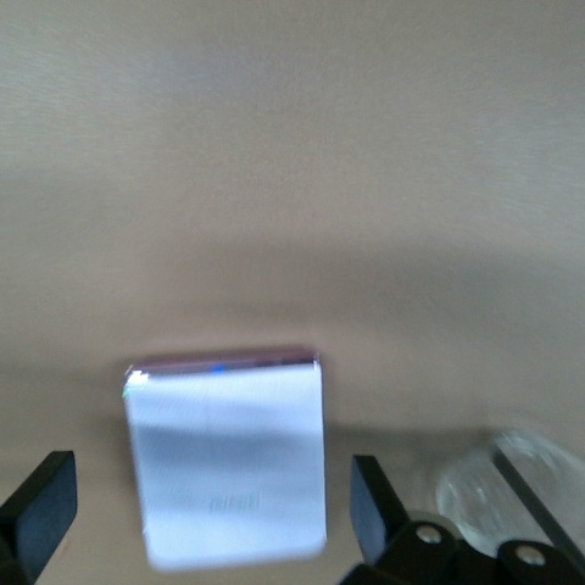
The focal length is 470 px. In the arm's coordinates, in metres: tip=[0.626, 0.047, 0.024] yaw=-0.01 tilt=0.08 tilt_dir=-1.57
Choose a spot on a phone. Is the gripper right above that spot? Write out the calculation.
Phone: pixel (228, 438)
Going straight down, the gripper lands at: (220, 438)
Offset right in the image ≈ 0.003 m
Offset up in the image ≈ 0.000 m
Image right, in the arm's axes = (cos(yaw), sin(yaw)) = (cos(-0.01), sin(-0.01)) = (1.000, -0.010)
Image up, in the arm's axes = (-sin(yaw), cos(yaw)) = (0.010, 1.000)
Move = offset right × image right + offset up × image up = 0.003 × (1.000, -0.010) + 0.000 × (0.010, 1.000) = (0.003, 0.000) m
New position = tip + move = (0.626, 0.047) + (0.003, 0.000) = (0.629, 0.047) m
Length of the move = √(0.003² + 0.000²) = 0.003 m
Lined up (within 0.02 m)? 0.003 < 0.02, so yes
